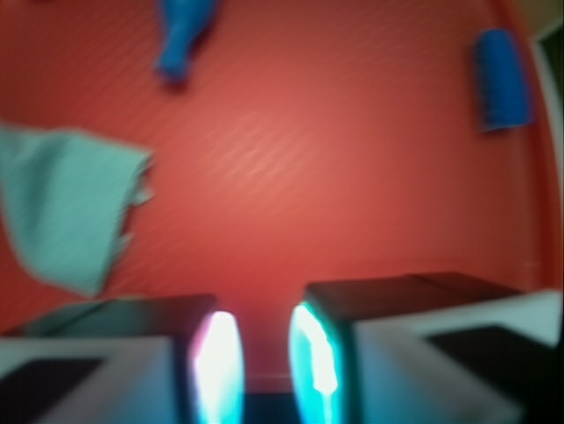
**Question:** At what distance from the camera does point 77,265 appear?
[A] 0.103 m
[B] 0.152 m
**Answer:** B

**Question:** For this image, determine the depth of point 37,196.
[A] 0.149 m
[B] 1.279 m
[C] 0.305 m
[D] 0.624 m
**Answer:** A

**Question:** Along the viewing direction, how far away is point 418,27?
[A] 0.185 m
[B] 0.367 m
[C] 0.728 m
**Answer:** A

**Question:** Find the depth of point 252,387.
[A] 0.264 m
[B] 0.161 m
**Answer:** B

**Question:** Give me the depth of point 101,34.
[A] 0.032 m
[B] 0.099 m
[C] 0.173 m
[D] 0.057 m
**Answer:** C

